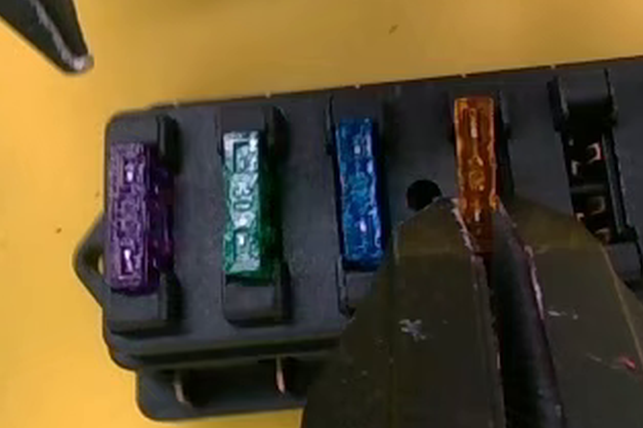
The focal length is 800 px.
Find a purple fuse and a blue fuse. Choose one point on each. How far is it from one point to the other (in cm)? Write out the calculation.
Purple fuse: pixel (132, 216), depth ≈ 11.5 cm
Blue fuse: pixel (355, 191), depth ≈ 11.8 cm
Offset across the image ≈ 3.2 cm
Depth offset = 11.8 - 11.5 = 0.3 cm
Total distance = sqrt(offset across the image^2 + depth offset^2) = sqrt(3.2^2 + 0.3^2) = 3.2 cm
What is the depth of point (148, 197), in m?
0.116
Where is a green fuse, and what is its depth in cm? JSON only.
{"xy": [244, 207], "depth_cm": 11.5}
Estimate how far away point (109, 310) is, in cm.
11.3
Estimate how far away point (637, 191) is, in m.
0.119
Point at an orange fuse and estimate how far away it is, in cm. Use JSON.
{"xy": [476, 144], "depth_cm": 11.1}
